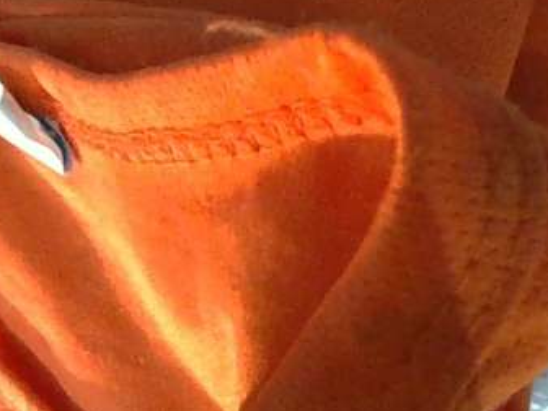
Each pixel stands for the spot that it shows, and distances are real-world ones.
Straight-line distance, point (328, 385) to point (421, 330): twelve millimetres.
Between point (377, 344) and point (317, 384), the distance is eight millimetres.
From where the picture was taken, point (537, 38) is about one hundred twenty-nine millimetres away.
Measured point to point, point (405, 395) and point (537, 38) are ninety-one millimetres apart.
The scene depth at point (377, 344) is sixty-seven millimetres.
